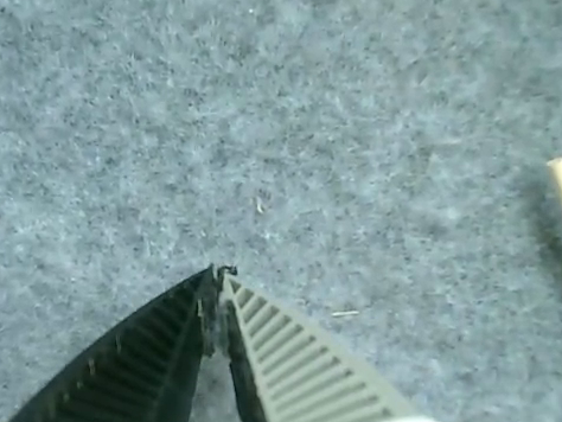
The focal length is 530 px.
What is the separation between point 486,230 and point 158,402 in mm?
86

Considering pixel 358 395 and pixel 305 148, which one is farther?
pixel 305 148

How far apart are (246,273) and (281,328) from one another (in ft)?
0.10

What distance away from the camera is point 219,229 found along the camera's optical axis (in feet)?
0.42

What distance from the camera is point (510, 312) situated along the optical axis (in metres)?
0.14

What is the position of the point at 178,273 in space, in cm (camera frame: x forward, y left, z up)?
(13.0, 2.5, -1.5)

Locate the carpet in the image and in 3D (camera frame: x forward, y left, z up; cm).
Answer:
(221, 61), at (12.3, 1.4, 3.5)

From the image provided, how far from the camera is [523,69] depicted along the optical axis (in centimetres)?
12.4

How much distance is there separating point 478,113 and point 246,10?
58 millimetres

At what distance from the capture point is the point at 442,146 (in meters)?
0.13

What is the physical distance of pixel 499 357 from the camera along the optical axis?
0.14m

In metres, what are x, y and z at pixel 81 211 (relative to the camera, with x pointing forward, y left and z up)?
(0.128, 0.049, 0.000)

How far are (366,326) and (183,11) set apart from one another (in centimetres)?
8.7

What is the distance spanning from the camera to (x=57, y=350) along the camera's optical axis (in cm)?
13.5

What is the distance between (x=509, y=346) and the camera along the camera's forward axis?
0.14m

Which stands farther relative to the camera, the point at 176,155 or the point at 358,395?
the point at 176,155

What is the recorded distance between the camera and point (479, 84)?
12.4 cm

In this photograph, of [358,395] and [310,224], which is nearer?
[358,395]
